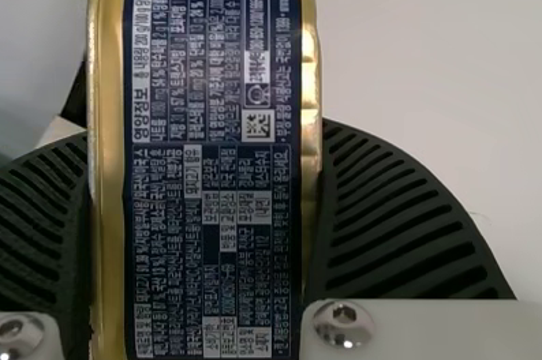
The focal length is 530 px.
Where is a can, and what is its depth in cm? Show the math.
Location: (204, 64)
Opposite edges: (89, 174), (319, 170)
Size in the image = √((319 - 89)² + (174 - 170)²) = 230 px
Physical size ≈ 4.6 cm
Depth = focal length × physical size / size in the image = 530 × 4.6 / 230 = 10.6 cm
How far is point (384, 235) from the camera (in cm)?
9.0
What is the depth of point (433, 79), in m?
0.572
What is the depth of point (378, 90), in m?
0.589
